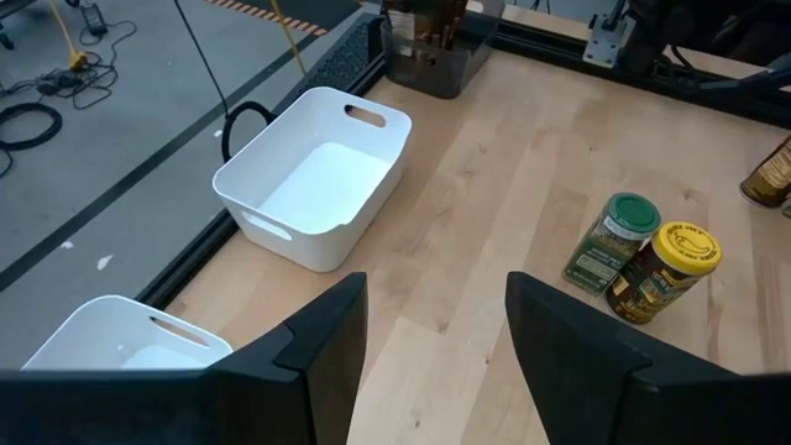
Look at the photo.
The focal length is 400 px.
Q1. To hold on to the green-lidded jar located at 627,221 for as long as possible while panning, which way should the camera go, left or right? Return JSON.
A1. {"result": "right"}

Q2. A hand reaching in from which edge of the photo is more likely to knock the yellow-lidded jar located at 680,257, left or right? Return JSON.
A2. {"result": "right"}

